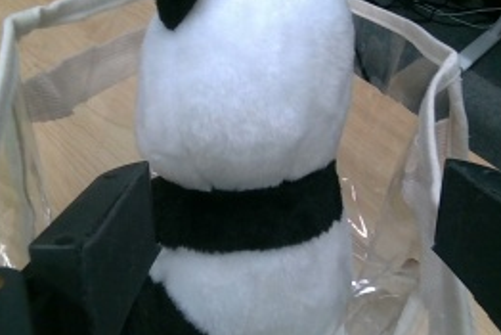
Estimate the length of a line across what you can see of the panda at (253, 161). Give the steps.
Actual size ≈ 9.6 cm
Opposite edges: (142, 153), (335, 167)
Size in pixels = √((335 - 142)² + (167 - 153)²) = 194 px
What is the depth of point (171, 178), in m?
0.185
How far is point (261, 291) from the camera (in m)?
0.181
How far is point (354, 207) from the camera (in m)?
0.366
